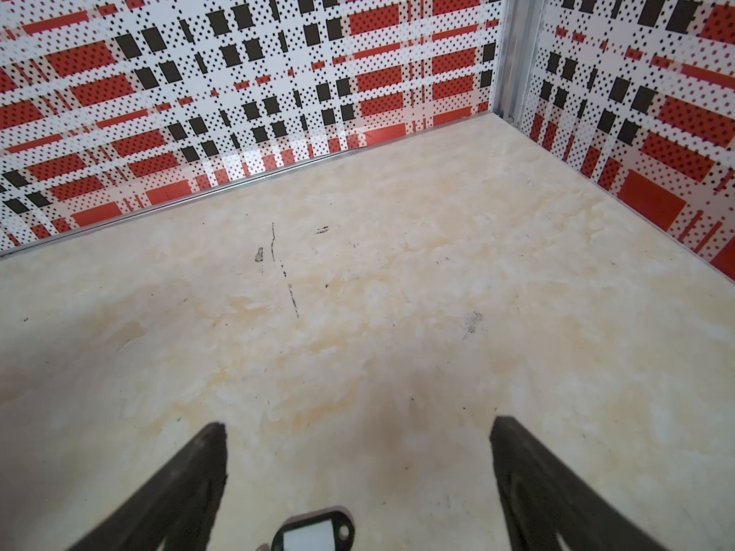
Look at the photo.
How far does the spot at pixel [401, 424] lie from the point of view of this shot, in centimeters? 21.8 centimeters
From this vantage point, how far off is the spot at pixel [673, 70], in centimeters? 30.2 centimeters
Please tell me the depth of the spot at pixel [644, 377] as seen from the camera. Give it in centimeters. 21.8 centimeters
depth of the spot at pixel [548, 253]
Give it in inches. 11.6 inches
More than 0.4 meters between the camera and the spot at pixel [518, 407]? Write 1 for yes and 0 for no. 0
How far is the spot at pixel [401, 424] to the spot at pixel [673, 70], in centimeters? 40.0 centimeters
